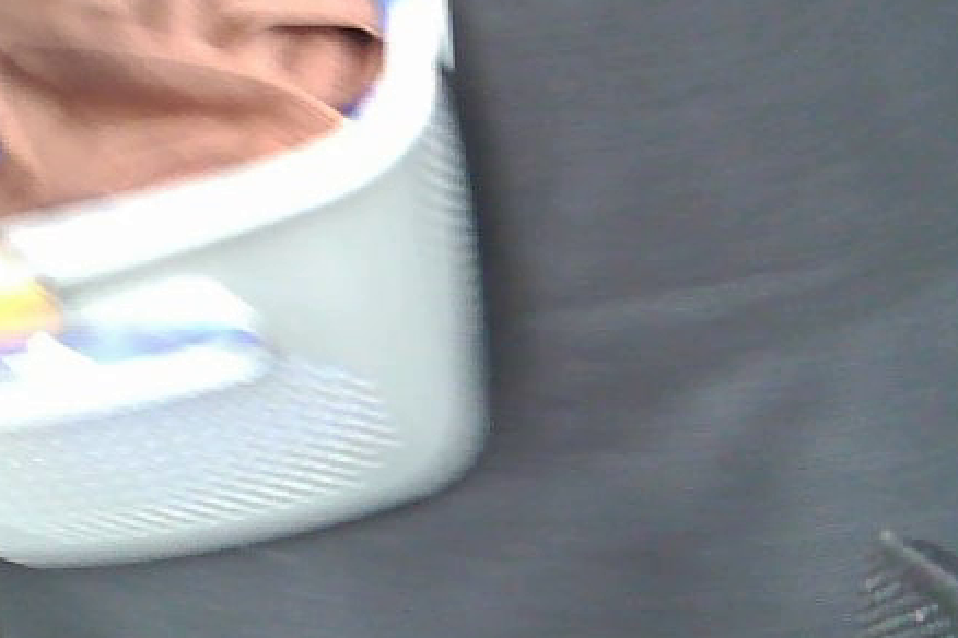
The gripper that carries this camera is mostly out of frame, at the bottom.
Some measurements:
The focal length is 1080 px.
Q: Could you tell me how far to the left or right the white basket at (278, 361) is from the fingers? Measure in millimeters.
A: left 45 millimeters
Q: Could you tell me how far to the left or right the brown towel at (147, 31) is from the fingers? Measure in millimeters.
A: left 125 millimeters
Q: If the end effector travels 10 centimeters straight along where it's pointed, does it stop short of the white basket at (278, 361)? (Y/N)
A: Y
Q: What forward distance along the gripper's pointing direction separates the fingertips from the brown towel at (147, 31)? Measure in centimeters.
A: 42.8 centimeters
